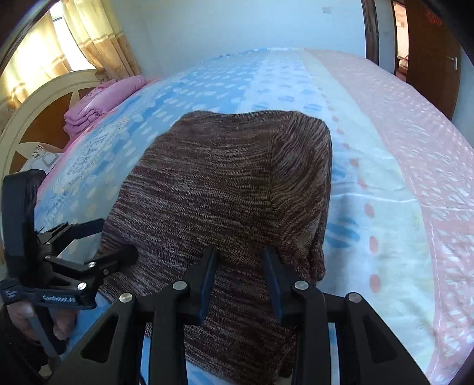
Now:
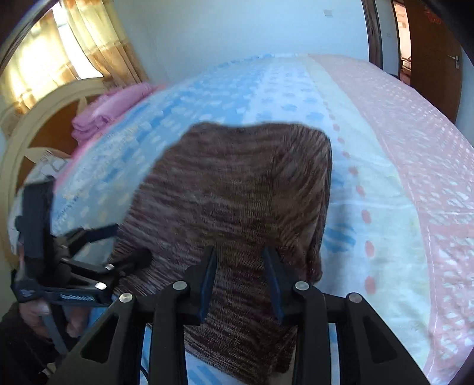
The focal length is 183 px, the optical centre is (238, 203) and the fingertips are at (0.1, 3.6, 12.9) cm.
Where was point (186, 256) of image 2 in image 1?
[178, 253]
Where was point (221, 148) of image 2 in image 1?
[215, 137]
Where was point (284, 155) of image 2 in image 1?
[283, 144]
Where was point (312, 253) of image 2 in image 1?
[314, 251]
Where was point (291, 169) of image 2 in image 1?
[290, 159]
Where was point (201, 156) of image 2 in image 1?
[194, 145]
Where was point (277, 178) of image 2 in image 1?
[276, 169]
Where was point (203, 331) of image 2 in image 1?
[198, 334]
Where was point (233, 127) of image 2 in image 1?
[228, 115]
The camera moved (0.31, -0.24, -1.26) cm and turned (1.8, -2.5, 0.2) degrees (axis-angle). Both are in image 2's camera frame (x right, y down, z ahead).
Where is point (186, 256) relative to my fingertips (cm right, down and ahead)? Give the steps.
Same point in image 1: (178, 253)
Lens distortion: small
Corrected for the turn = (178, 253) rotated by (-1.8, 2.5, -0.2) degrees = (186, 259)
Parallax in y = 259 - 256 = 3 px, too small to triangulate
Depth ≈ 14.9 cm
Right of the camera ≈ -4.6 cm
Down from the camera ≈ 4.5 cm
From the fingertips = (right, down, depth) - fingertips = (-4.6, 4.5, 14.9) - (0.1, 3.6, 12.9) = (-4.7, 0.9, 2.0) cm
Between the fingers? no
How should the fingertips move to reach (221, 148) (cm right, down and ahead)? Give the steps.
Same point in image 1: (215, 137)
Lens distortion: small
Corrected for the turn = (215, 137) rotated by (-1.8, 2.5, -0.2) degrees = (223, 144)
Parallax in y = 144 - 148 = -4 px, too small to triangulate
Depth ≈ 21.3 cm
Right of the camera ≈ -2.2 cm
Down from the camera ≈ -6.7 cm
From the fingertips = (right, down, depth) - fingertips = (-2.2, -6.7, 21.3) - (0.1, 3.6, 12.9) = (-2.3, -10.3, 8.4) cm
Between the fingers? no
